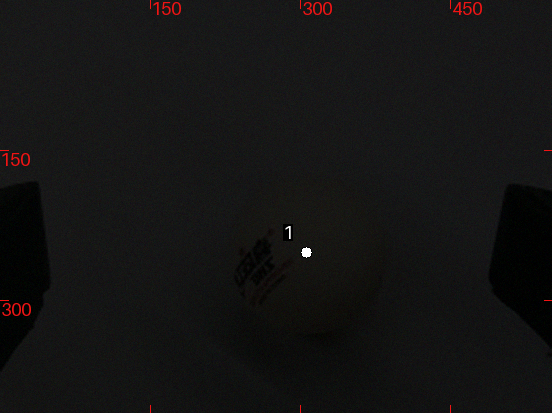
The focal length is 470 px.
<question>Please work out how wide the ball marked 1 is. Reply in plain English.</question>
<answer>It measures about 34 millimeters.</answer>
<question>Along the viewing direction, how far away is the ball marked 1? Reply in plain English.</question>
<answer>104 millimeters, roughly.</answer>
